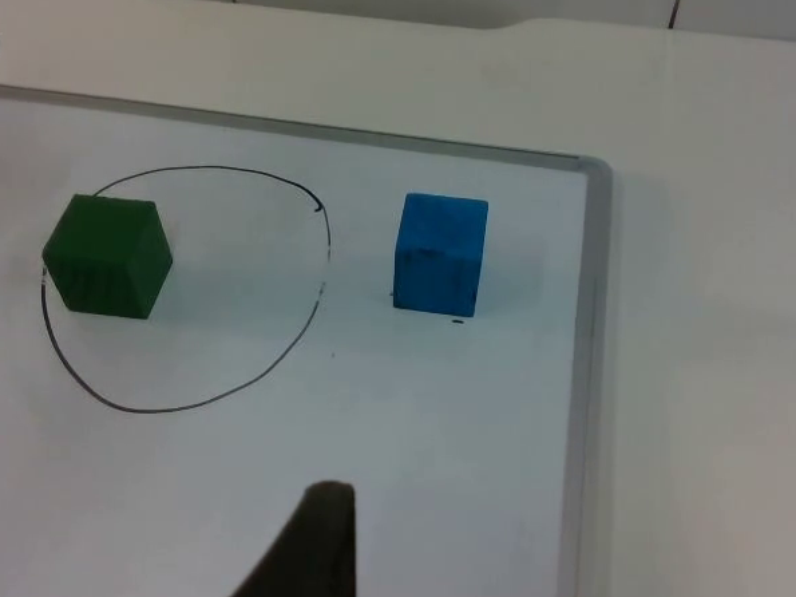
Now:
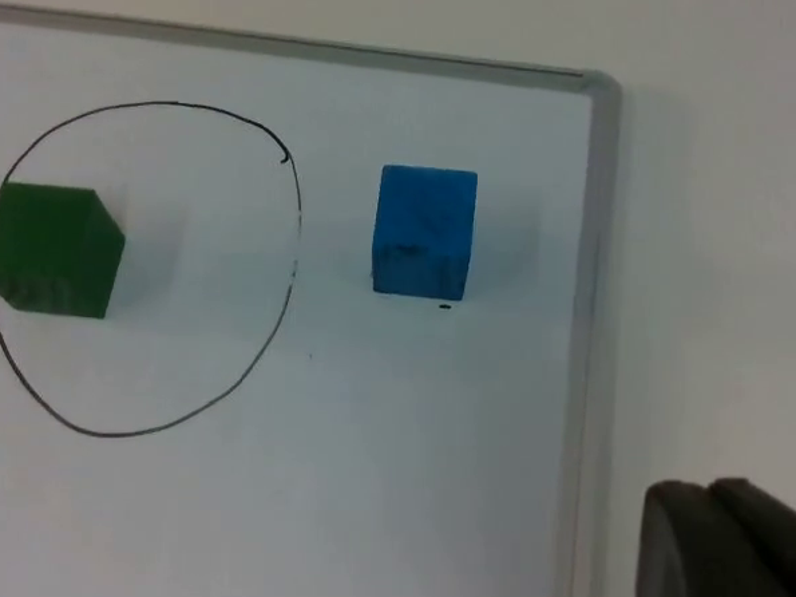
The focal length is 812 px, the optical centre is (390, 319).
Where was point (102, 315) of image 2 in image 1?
[146, 316]
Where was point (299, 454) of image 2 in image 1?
[318, 433]
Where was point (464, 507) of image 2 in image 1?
[474, 483]
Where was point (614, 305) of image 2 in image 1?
[612, 327]
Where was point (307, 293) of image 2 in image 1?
[332, 307]
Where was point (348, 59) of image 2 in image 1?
[377, 142]
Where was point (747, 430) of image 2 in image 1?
[741, 430]
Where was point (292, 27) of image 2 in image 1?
[330, 121]
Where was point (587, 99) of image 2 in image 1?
[584, 176]
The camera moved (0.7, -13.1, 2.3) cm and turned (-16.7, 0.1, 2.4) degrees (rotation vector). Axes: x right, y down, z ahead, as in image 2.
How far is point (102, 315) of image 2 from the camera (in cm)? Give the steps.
Match in image 1: (146, 316)
Lens distortion: small
With the camera's turn undone = (146, 316) rotated by (16.7, -0.1, -2.4) degrees = (129, 83)
Disparity in y = 83 - 315 = -232 px
Pixels from centre = 83 - 319 = -236 px
Depth = (focal length · move down - pixels from centre · move ahead) / disparity = (812 · (-13.1) - (-236) · 2.3) / (-232) = (-10637.2 - (-542.8)) / (-232) = -10094.4 / (-232) = 43.5 cm
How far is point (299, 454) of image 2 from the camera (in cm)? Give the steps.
Match in image 1: (318, 433)
Lens distortion: small
With the camera's turn undone = (318, 433) rotated by (16.7, -0.1, -2.4) degrees = (316, 198)
Disparity in y = 198 - 454 = -256 px
Pixels from centre = 198 - 319 = -121 px
Depth = (focal length · move down - pixels from centre · move ahead) / disparity = (812 · (-13.1) - (-121) · 2.3) / (-256) = (-10637.2 - (-278.3)) / (-256) = -10358.9 / (-256) = 40.5 cm
